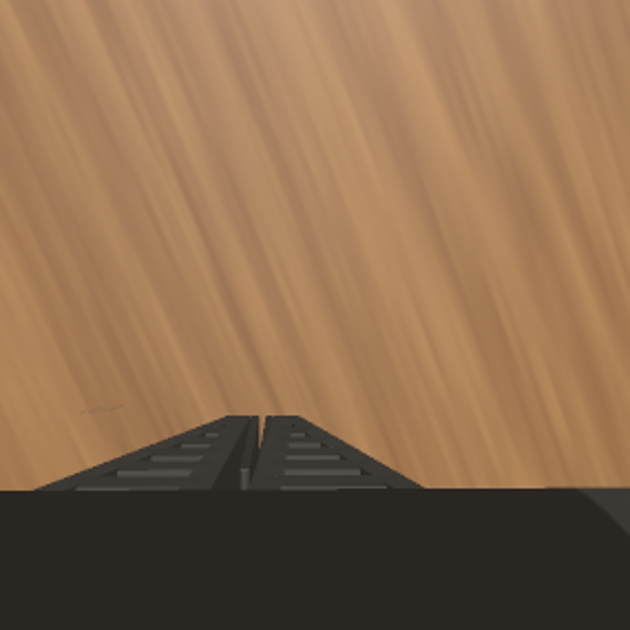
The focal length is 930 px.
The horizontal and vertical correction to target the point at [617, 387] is 6 cm to the right and 1 cm up.
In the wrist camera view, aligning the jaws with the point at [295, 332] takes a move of 0 cm to the right and 2 cm up.
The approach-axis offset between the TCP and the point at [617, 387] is 1 cm.
